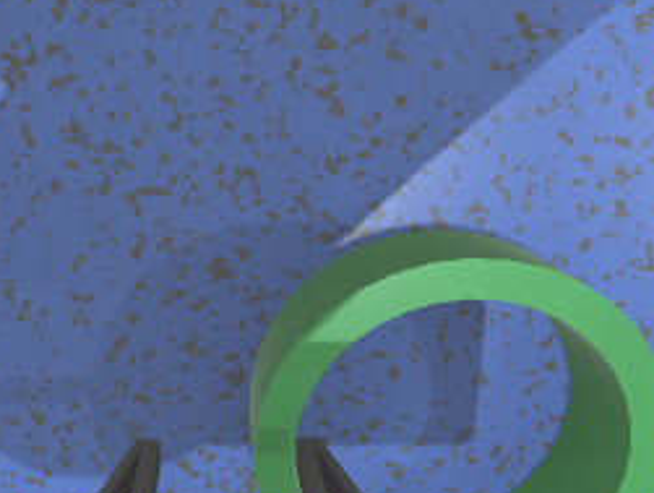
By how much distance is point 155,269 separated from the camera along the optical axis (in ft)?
0.477

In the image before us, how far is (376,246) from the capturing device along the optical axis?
0.149 meters

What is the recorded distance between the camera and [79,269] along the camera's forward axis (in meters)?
0.142

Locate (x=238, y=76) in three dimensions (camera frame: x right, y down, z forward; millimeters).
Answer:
(-22, -40, 136)

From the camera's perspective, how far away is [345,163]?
14.6cm

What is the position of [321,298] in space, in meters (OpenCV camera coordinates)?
(-0.002, 0.012, 0.137)

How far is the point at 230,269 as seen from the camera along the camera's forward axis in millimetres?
149

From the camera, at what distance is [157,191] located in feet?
0.459

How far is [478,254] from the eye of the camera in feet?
0.444

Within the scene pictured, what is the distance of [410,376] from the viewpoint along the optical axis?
0.165 meters

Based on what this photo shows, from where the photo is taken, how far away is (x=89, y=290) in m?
0.144
